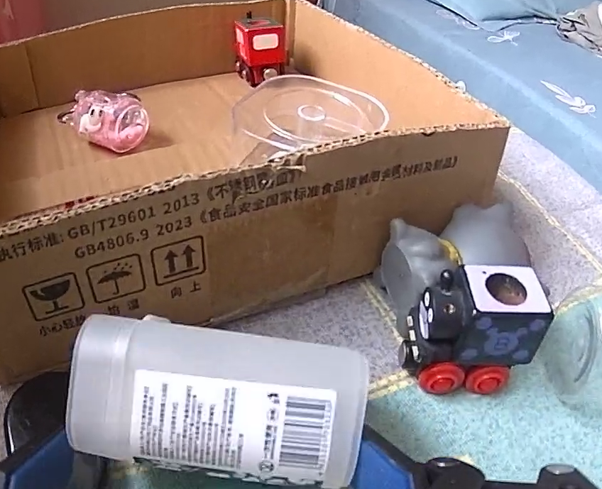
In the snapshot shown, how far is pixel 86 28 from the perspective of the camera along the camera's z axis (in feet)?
1.13

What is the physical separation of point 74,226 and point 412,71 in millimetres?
213

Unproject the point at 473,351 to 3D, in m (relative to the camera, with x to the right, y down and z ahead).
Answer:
(0.067, 0.039, 0.193)

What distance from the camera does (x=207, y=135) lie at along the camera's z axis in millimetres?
323

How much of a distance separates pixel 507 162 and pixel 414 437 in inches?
9.54

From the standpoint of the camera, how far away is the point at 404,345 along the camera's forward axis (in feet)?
0.70

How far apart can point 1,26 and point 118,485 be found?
73.0 centimetres

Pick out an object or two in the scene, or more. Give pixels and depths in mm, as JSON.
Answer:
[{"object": "cardboard box", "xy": [216, 228], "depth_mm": 194}, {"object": "frosted plastic bottle", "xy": [216, 400], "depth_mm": 128}]

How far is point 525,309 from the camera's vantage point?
18.3cm

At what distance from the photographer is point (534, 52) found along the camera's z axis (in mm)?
953

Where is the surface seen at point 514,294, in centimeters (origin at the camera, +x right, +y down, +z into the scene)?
(8.2, 1.7, 19.1)

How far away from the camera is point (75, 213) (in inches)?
6.33

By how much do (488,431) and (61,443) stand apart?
0.17 metres

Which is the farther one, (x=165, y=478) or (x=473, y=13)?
(x=473, y=13)

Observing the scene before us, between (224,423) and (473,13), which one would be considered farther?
(473,13)

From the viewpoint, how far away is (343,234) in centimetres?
22.7

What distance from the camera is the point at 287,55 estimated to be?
42.5cm

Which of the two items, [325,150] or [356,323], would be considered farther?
[356,323]
